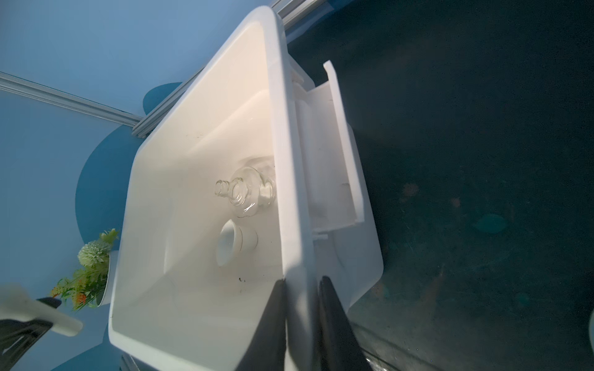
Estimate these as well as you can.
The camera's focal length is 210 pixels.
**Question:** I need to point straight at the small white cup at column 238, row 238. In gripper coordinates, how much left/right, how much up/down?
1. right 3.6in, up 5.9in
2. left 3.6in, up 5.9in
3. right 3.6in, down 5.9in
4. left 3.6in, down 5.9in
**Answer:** 4.

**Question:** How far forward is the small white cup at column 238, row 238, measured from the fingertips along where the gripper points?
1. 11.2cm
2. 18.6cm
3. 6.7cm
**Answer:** 2.

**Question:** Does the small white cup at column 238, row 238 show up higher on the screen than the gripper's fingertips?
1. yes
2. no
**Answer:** 1.

